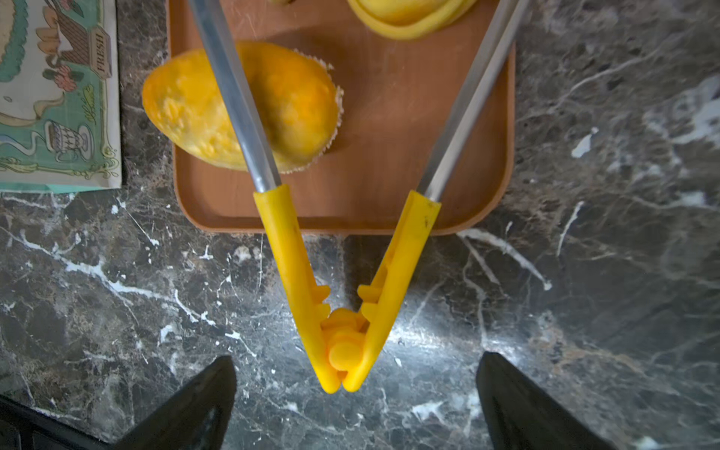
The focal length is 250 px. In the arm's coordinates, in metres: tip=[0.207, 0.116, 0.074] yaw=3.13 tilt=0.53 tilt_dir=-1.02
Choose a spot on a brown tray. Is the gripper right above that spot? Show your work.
Brown tray: at (401, 80)
Going straight down, the gripper lands at: (375, 339)
Offset right in the image ≈ 0.007 m
Offset up in the image ≈ 0.127 m
Image right, in the arm's axes = (cos(yaw), sin(yaw)) = (cos(3.13), sin(3.13)) = (-1.000, 0.012)
Image up, in the arm's axes = (-sin(yaw), cos(yaw)) = (-0.012, -1.000)
Move = offset right · image right + offset up · image up = 0.007 · (-1.000, 0.012) + 0.127 · (-0.012, -1.000) = (-0.009, -0.127) m
New position = tip + move = (0.207, 0.116) + (-0.009, -0.127) = (0.198, -0.011) m
Length of the move = √((-0.009)² + (-0.127)²) = 0.127 m
Lined up (within 0.02 m)? 0.127 ≥ 0.02, so no
